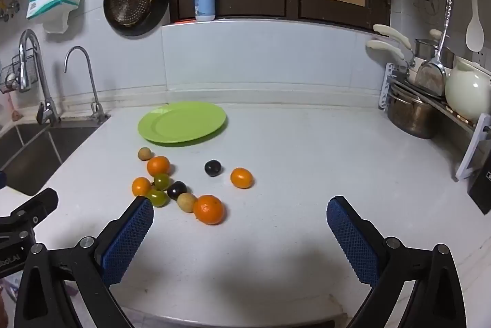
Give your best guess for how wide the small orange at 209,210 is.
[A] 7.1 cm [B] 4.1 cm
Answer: [B] 4.1 cm
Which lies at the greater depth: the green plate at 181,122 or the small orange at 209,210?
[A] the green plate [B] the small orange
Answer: [A] the green plate
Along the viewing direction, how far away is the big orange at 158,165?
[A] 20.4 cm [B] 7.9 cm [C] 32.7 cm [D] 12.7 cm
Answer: [C] 32.7 cm
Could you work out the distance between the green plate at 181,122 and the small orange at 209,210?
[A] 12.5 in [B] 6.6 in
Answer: [A] 12.5 in
